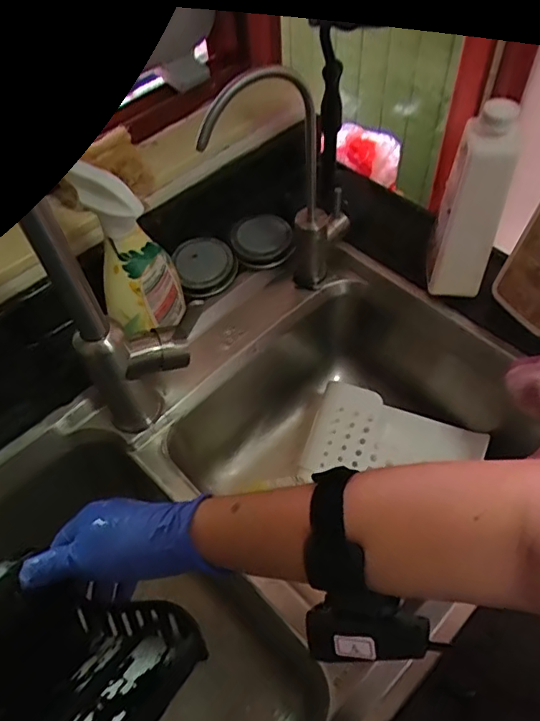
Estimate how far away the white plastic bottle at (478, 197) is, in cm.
56.8
